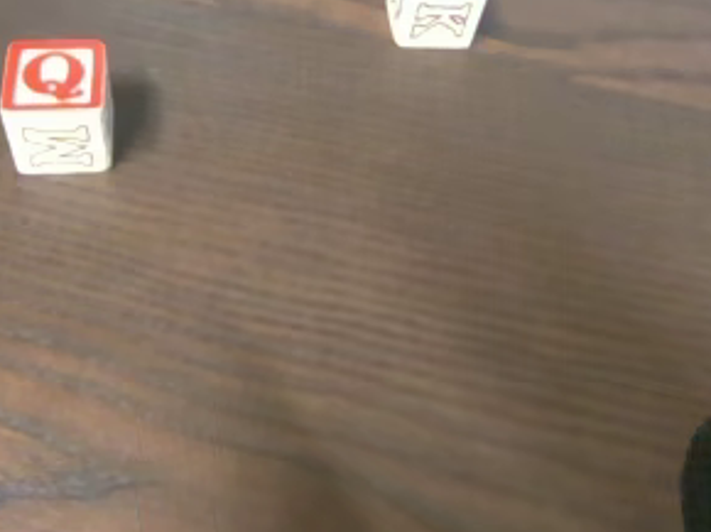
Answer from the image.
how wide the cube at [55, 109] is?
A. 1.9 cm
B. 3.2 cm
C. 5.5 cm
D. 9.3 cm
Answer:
B.
